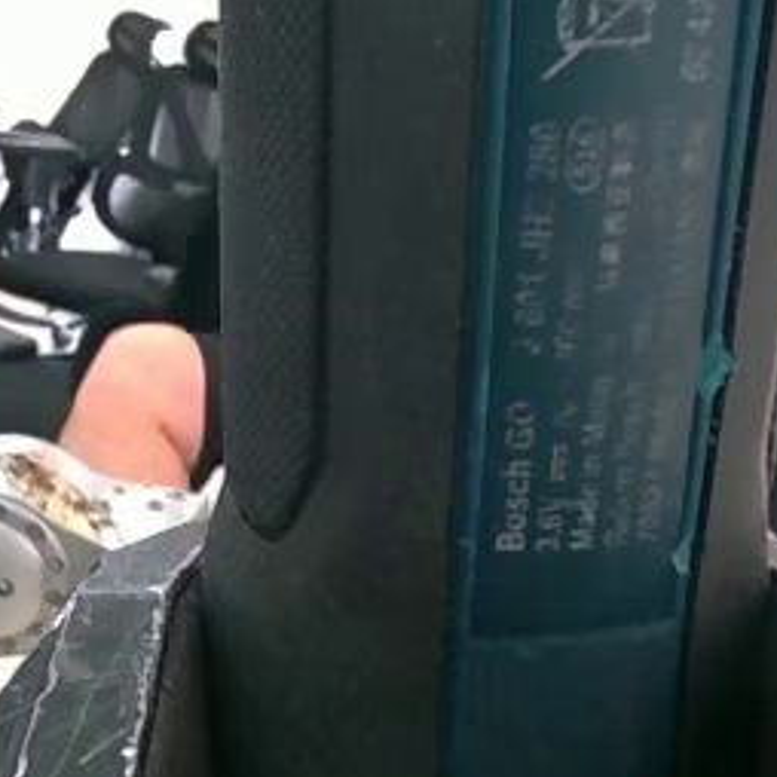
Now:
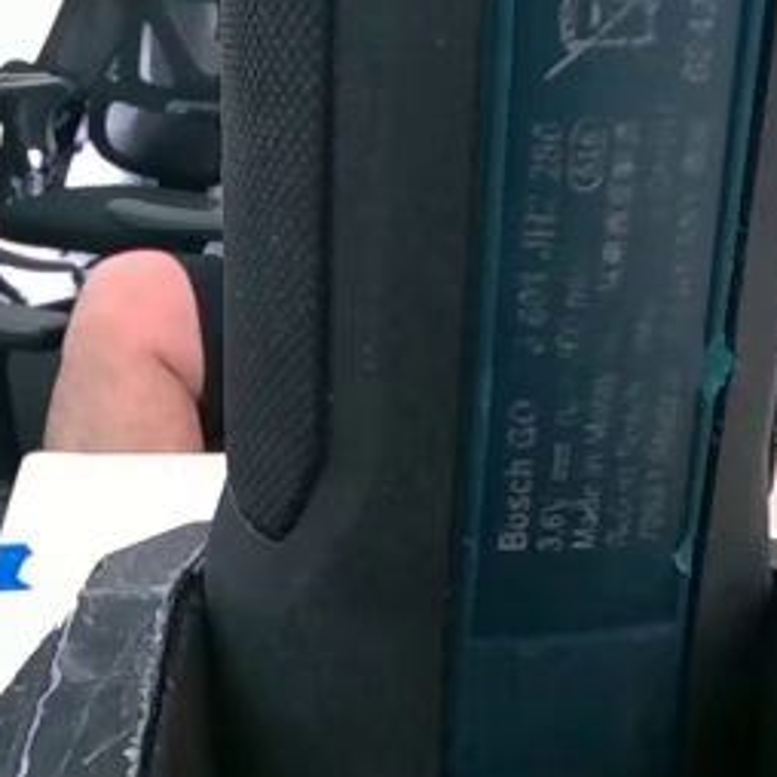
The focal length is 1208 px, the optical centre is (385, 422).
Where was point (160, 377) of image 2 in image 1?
[163, 449]
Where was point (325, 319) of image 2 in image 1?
on the gripper
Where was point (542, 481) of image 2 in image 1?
moved
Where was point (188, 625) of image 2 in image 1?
on the gripper
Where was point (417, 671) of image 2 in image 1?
on the gripper
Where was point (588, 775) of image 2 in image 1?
on the gripper
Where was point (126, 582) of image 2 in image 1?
on the gripper
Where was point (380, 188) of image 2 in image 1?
on the gripper
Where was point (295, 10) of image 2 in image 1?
on the gripper
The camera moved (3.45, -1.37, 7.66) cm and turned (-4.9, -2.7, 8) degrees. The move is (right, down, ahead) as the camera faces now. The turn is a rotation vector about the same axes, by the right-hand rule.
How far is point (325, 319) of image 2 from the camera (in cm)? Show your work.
Match in image 1: it moves with the camera, so can't triangulate
Depth ~ 6.5 cm
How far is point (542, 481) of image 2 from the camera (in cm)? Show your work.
Match in image 1: it moved, so can't triangulate
Depth ~ 6.5 cm
